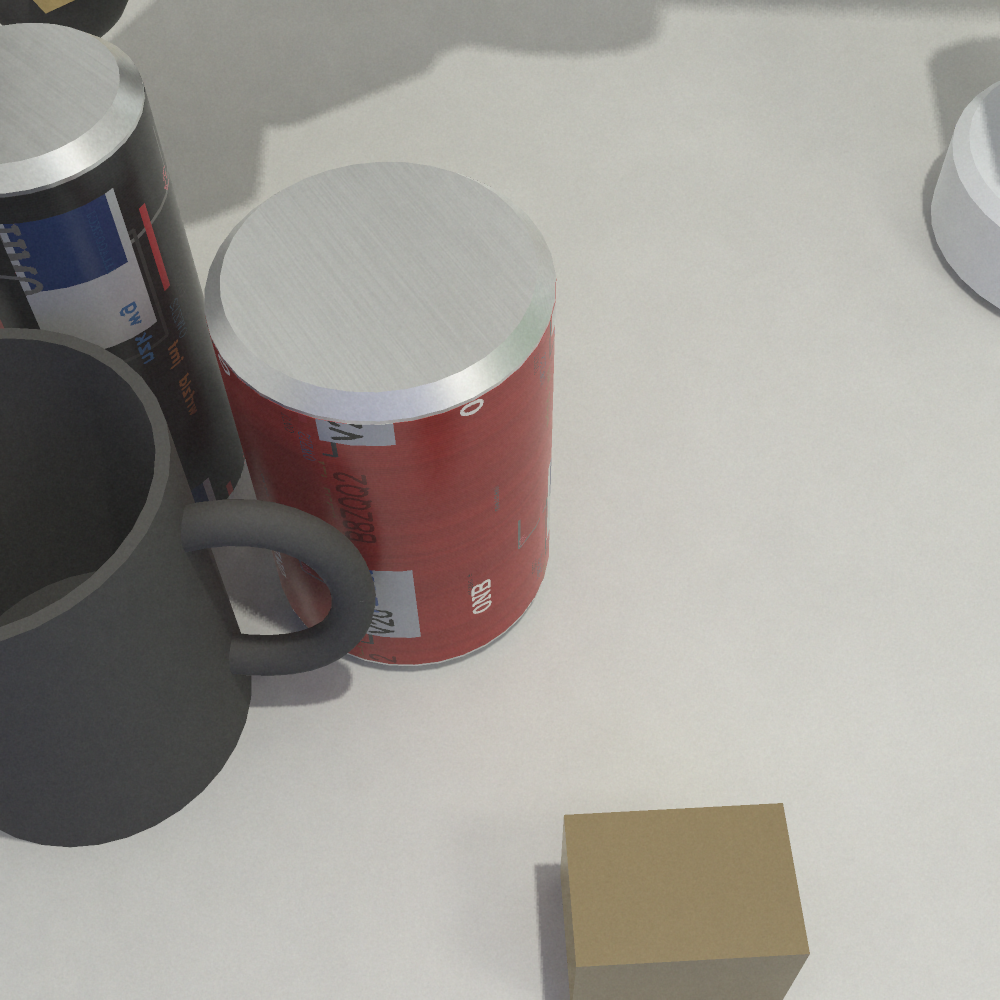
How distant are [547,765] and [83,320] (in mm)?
153

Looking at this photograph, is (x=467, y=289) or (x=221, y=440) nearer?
(x=467, y=289)

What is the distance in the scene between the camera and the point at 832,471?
1.264 feet

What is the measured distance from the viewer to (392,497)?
0.285 m

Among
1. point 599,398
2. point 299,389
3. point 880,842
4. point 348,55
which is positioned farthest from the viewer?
point 348,55

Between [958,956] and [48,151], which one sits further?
[958,956]

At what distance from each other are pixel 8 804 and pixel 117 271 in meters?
0.122

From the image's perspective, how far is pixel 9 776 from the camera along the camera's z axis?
29.1 cm

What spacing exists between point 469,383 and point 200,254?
20.3 centimetres

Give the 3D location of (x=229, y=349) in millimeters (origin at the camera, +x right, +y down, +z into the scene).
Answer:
(-55, -30, 272)

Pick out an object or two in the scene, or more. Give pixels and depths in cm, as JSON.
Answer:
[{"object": "mug", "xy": [148, 623], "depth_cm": 27.3}, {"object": "block", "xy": [681, 904], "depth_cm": 27.9}]

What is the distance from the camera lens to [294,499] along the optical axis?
0.972 ft

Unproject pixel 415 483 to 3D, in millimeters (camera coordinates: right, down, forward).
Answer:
(-18, -3, 282)

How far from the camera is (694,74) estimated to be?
48.6 cm

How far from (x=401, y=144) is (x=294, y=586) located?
194 millimetres

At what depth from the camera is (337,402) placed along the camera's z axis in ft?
0.864

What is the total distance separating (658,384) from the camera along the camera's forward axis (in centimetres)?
40.4

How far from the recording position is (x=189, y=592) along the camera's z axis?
0.287m
